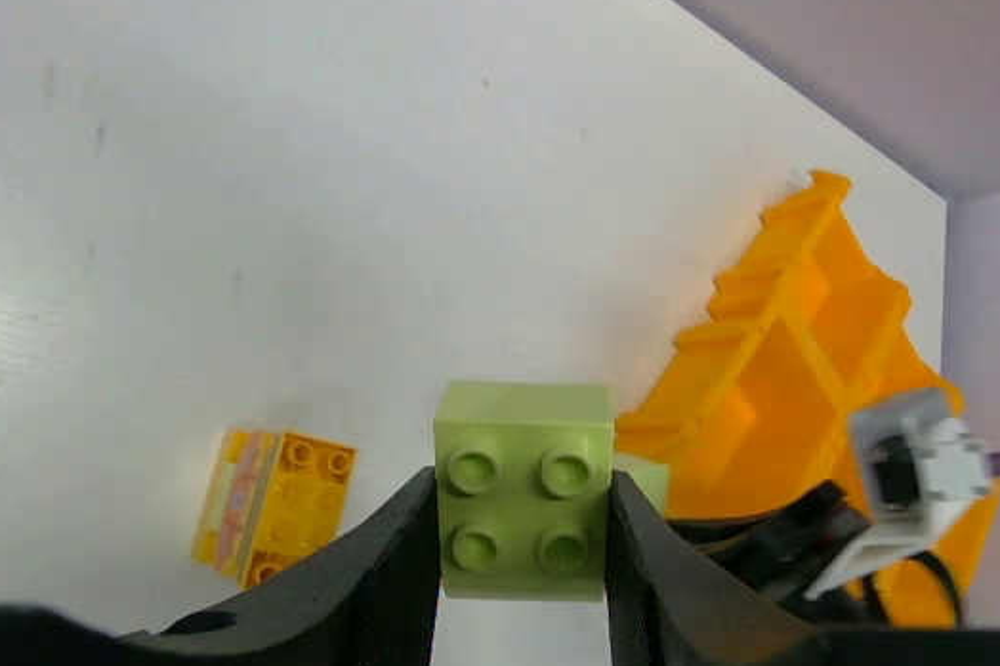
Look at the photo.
(1) need width of the light green lego seen at x=521, y=449
A: 3.0cm
B: 4.5cm
Solution: A
(2) How far is the light green lego seen at x=521, y=449 from where the picture was taken?
A: 12.9cm
B: 95.6cm
C: 49.1cm
D: 25.2cm
Solution: A
